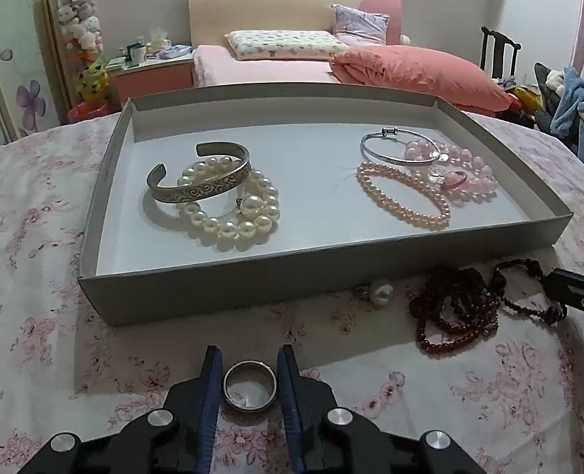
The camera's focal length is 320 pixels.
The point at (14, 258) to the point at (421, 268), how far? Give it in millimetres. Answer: approximately 239 millimetres
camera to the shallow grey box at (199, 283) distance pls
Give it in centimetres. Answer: approximately 12.0 centimetres
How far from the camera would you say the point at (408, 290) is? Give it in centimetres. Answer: approximately 15.9 centimetres
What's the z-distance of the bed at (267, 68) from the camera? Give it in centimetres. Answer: approximately 142.4 centimetres
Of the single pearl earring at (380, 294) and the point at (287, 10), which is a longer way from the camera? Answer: the point at (287, 10)
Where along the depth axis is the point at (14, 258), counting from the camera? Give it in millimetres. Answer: approximately 146 millimetres
